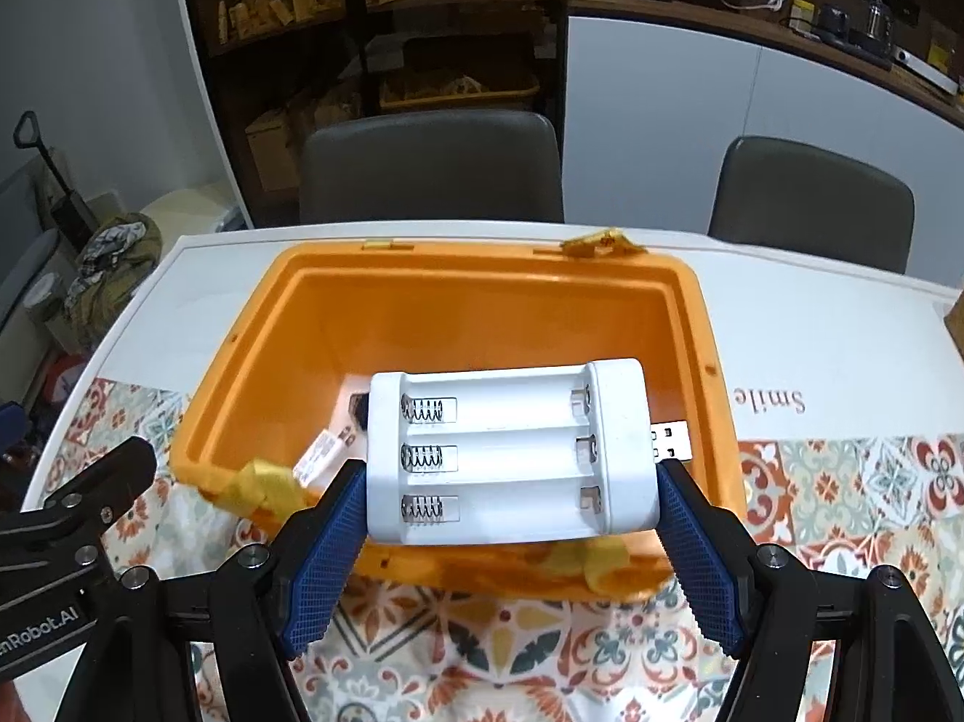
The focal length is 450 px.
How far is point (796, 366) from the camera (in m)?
0.41
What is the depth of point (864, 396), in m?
0.38
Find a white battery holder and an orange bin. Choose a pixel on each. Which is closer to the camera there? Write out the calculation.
White battery holder: pixel (510, 447), depth ≈ 11.6 cm
Orange bin: pixel (702, 359), depth ≈ 22.9 cm
Comparison: 11.6 < 22.9
Closer to the camera: white battery holder
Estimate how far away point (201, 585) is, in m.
0.07
